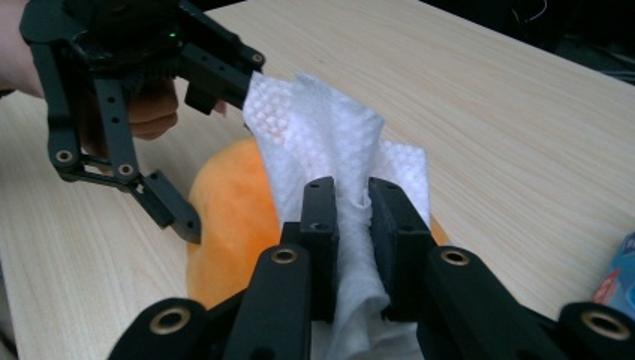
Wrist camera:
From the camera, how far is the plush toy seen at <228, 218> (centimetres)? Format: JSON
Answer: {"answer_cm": 11.4}
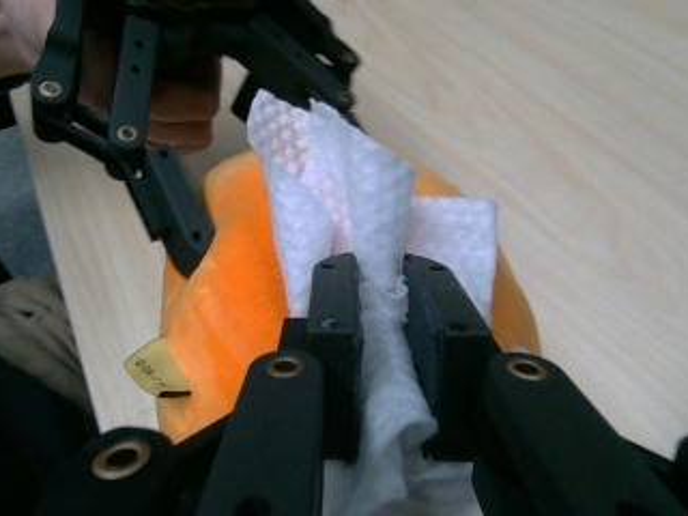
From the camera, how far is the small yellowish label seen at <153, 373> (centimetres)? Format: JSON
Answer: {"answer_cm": 10.7}
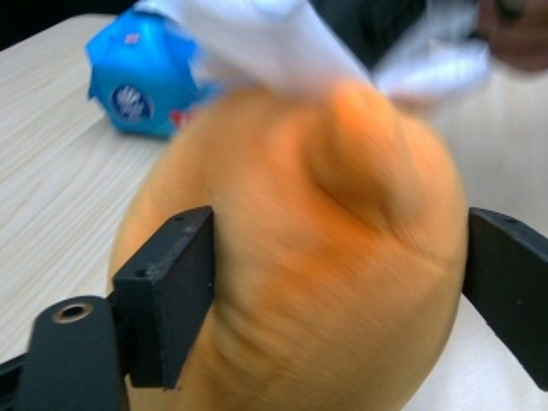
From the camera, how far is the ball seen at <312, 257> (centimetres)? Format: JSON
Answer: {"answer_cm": 7.2}
